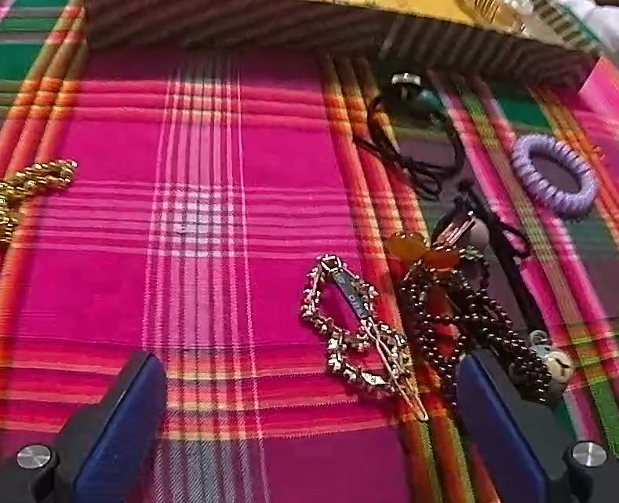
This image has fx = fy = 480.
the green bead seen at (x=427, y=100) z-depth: 22.1 centimeters.
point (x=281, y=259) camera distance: 16.0 centimeters.
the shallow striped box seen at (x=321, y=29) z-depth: 22.3 centimeters.
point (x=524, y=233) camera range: 19.6 centimeters.
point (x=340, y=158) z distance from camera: 19.6 centimeters.
